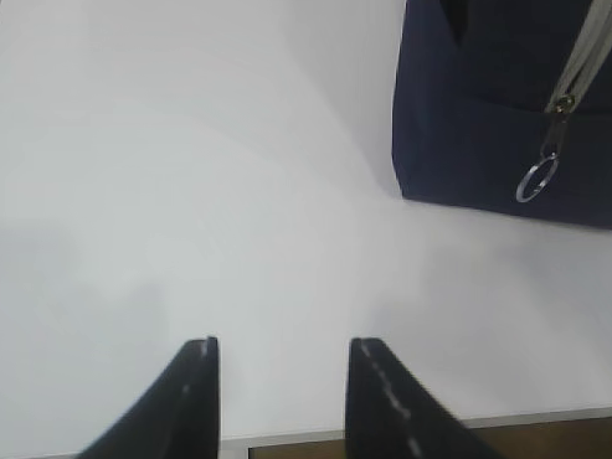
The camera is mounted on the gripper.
<question>the depth at the surface at (x=524, y=97)? Use millimetres. Return JSON.</question>
<answer>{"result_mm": 333}</answer>
<question>Which is the more distant of the surface at (x=96, y=138) and the surface at (x=163, y=398)? Return JSON.</question>
<answer>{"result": "surface at (x=96, y=138)"}</answer>
<question>Which is closer to where the photo was taken from, the surface at (x=230, y=55) or the surface at (x=397, y=236)? Return JSON.</question>
<answer>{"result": "surface at (x=397, y=236)"}</answer>
<question>Seen from the camera, which is farther off, the surface at (x=373, y=252) or the surface at (x=243, y=428)? Return JSON.</question>
<answer>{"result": "surface at (x=373, y=252)"}</answer>
<question>What distance separates the surface at (x=243, y=428) from the surface at (x=397, y=236)? Use millimetres. Return JSON.</question>
<answer>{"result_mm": 156}</answer>
<question>Calculate the distance from the surface at (x=163, y=398) to the surface at (x=524, y=97). Use millimetres. Return JSON.</question>
<answer>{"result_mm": 295}</answer>
